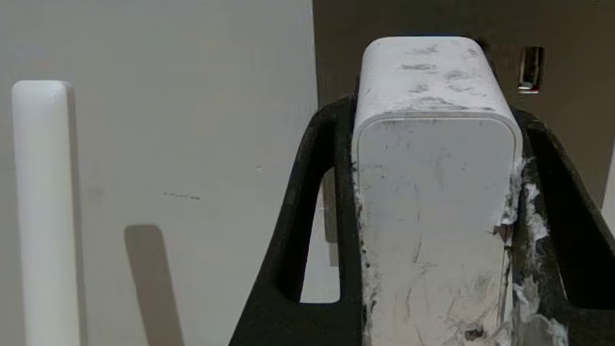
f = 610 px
What depth would a depth sensor at the camera report for the grey wall socket located at (580, 48)? Roughly is fine. Use a full sentence. Relative to the camera, the grey wall socket located at (580, 48) sits at a depth of 0.17 metres.
How far does the camera sit from the point at (192, 14)? Roughly is fine. Use a full sentence. The point at (192, 14) lies at roughly 0.20 metres from the camera.
Give the depth of the point at (159, 321) relative to the camera. Roughly is fine. Use a full sentence. Relative to the camera, the point at (159, 321) sits at a depth of 0.26 metres.
Work out whether the point at (146, 333) or the point at (257, 41) is the more distant one. Use a full sentence. Comparing how far the point at (146, 333) and the point at (257, 41) are from the camera, the farther is the point at (146, 333).
Where along the depth axis is the point at (139, 237), counting from the camera? Roughly is fine. Use a full sentence. From where the picture was taken, the point at (139, 237) is about 0.24 metres away.
